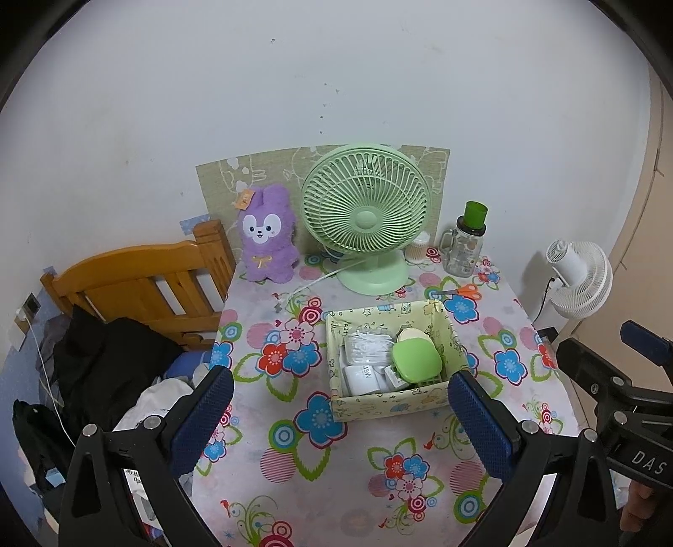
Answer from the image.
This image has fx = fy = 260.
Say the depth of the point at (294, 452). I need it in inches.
13.4
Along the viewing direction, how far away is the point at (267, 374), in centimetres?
44.1
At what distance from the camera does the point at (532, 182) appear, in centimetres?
56.4
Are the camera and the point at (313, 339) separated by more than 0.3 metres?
Yes.
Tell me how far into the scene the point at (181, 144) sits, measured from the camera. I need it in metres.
0.435
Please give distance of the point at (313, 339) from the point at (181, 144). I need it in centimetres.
53.1
